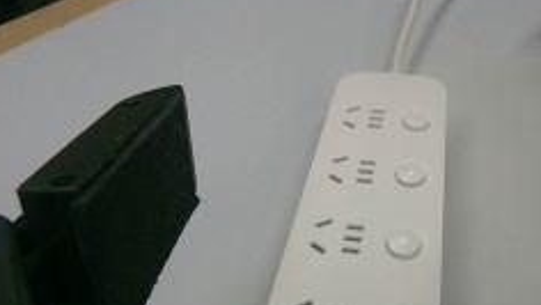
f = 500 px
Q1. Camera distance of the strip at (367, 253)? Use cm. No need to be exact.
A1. 21 cm

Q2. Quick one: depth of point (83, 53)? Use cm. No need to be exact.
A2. 44 cm

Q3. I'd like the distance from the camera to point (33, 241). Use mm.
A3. 76 mm

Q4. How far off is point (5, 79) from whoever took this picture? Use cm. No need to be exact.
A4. 42 cm

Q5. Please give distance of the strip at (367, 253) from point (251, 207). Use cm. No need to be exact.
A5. 9 cm

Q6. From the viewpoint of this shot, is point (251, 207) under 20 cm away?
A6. No

